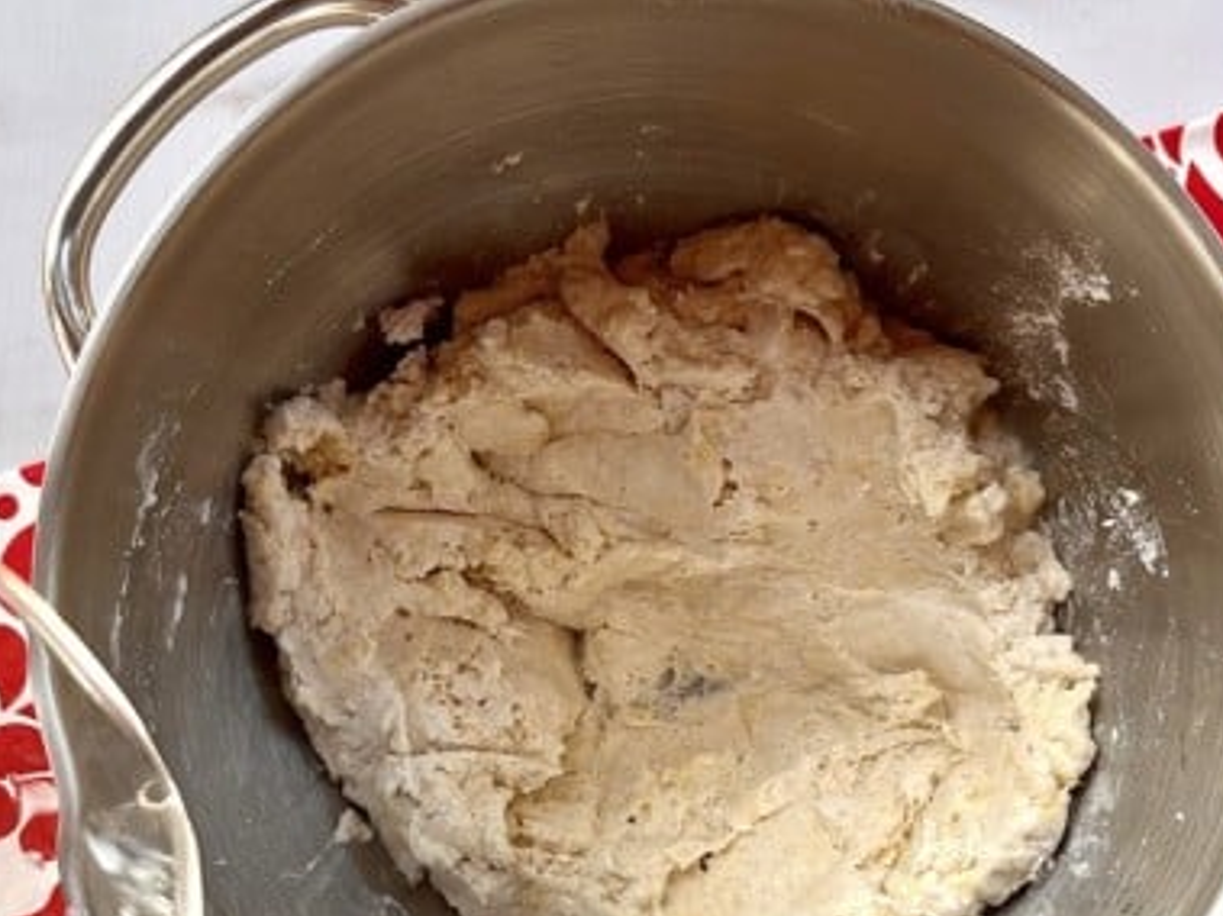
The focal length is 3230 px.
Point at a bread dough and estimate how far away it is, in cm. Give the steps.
Pixel: (679, 620)
Endpoints: (272, 414), (1066, 814)
Size in the image = sqrt((1066 - 272)^2 + (814 - 414)^2) = 889 px
Actual size: about 17.3 cm
Distance from the camera = focal length * actual size / size in the image = 3230 * 17.3 / 889 = 62.9 cm
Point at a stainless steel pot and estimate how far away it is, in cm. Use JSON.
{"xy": [950, 253], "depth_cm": 62.8}
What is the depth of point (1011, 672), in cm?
63.0
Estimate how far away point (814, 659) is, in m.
0.64
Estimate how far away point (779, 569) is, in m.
0.63
